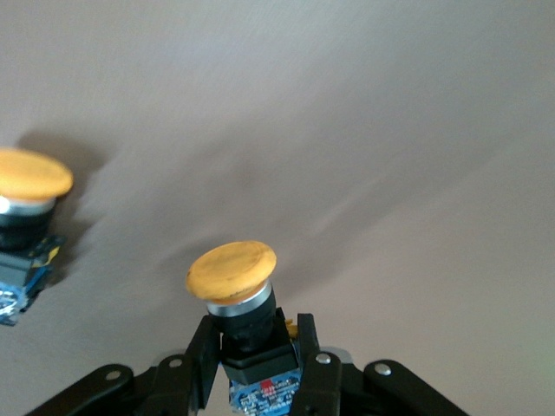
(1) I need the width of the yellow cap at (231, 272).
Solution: 3.7 centimetres
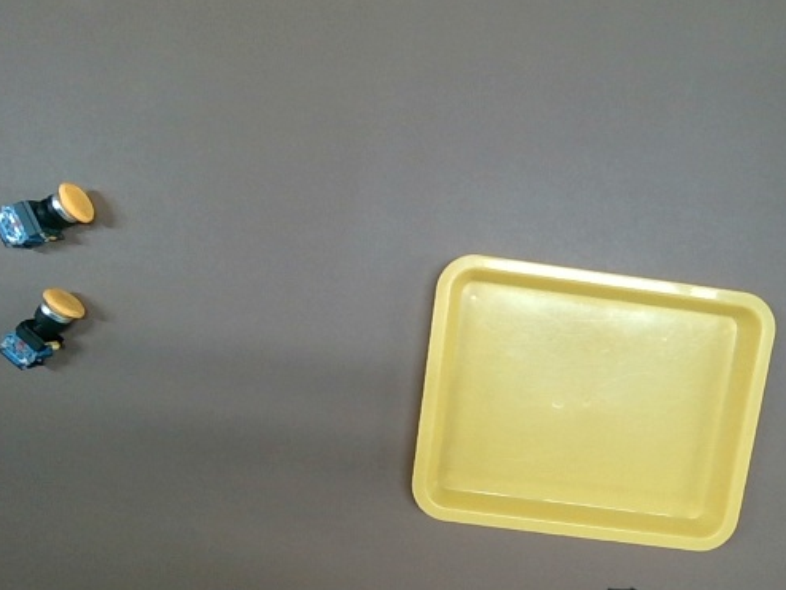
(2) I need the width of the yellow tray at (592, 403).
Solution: 33.3 centimetres
